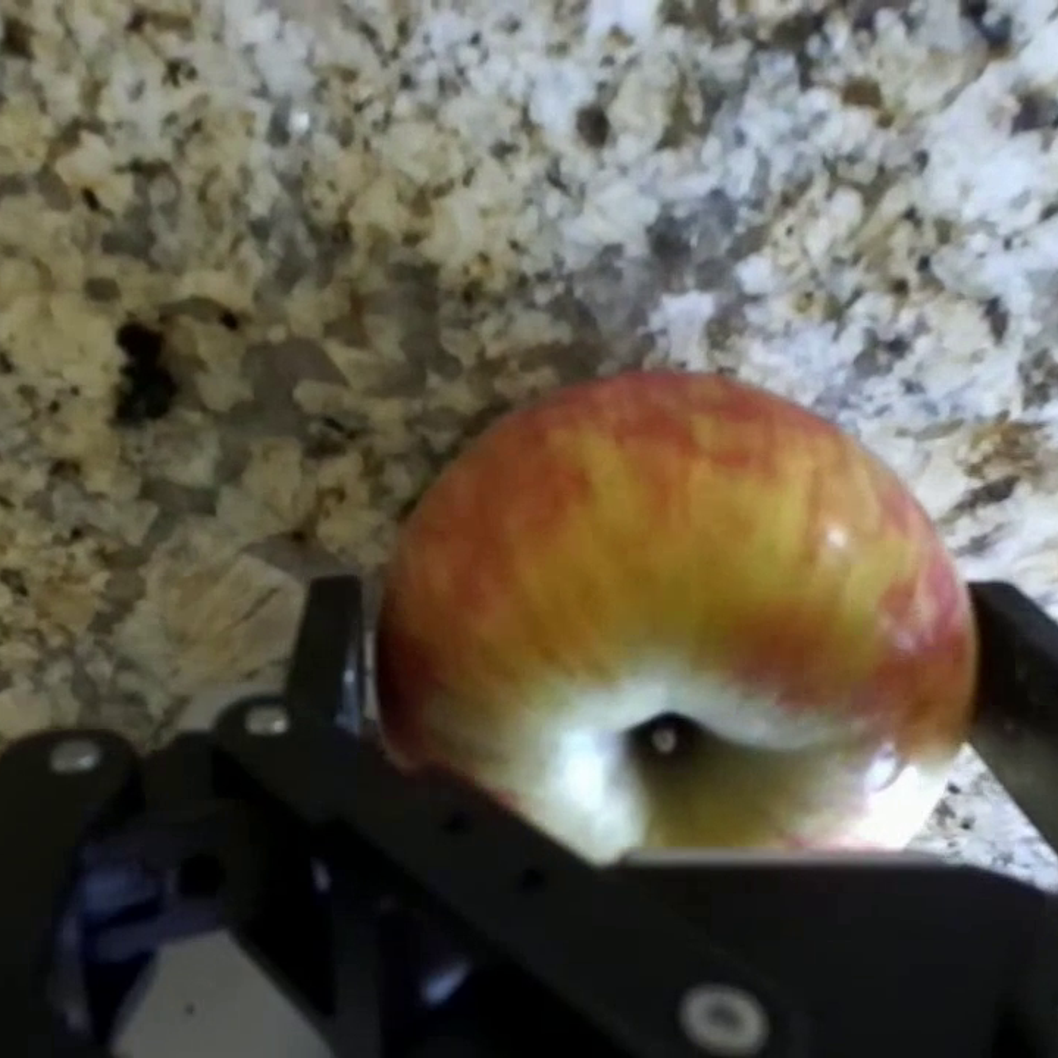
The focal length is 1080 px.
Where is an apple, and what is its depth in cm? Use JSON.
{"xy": [676, 637], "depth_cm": 12.5}
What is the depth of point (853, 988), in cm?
8.2
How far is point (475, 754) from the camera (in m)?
0.13
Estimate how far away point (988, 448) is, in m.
0.19
